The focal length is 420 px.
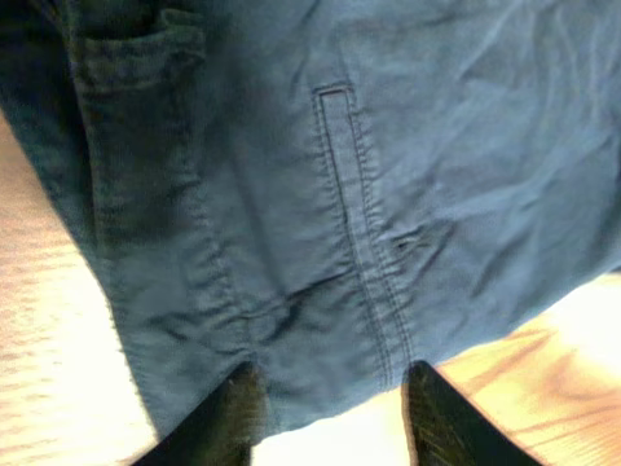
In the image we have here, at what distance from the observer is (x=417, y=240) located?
0.185m

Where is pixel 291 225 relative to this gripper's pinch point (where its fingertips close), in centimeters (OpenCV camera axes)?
(-1.2, -3.7, 7.0)

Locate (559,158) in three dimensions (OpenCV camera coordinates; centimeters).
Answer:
(13.6, -4.1, 22.1)

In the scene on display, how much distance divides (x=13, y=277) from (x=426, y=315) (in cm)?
16.4

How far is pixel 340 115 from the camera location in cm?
16.2

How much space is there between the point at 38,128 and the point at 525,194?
216 mm

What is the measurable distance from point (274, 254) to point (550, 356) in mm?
225

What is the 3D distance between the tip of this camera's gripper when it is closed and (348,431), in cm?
15.2

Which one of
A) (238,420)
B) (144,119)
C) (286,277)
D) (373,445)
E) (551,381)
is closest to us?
(238,420)

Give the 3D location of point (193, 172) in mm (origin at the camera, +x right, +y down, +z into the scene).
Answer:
(-42, -22, 154)

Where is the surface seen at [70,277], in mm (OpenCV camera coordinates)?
(-91, 17, 164)

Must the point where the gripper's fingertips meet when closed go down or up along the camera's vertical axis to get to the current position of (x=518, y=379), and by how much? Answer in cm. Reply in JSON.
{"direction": "down", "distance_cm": 6.4}

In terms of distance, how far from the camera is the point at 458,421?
0.219ft

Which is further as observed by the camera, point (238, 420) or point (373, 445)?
point (373, 445)

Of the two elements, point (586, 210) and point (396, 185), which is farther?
point (586, 210)

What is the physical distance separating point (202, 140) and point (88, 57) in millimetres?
43

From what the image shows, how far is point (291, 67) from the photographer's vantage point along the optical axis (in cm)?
15.6

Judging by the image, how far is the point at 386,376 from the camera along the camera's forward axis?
7.22 inches

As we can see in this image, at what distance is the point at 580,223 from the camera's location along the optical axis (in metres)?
0.233

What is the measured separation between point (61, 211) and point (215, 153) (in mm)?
59

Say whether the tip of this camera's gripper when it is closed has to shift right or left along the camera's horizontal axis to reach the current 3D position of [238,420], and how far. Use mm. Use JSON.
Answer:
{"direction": "left", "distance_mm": 18}

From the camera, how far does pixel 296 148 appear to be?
0.523 ft

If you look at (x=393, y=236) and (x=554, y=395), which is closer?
(x=393, y=236)

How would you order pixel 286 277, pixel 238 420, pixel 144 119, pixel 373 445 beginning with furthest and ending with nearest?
1. pixel 373 445
2. pixel 286 277
3. pixel 144 119
4. pixel 238 420

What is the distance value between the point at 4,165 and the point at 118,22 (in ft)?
0.207

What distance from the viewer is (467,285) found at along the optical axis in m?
0.197

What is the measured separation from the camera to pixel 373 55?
169 millimetres
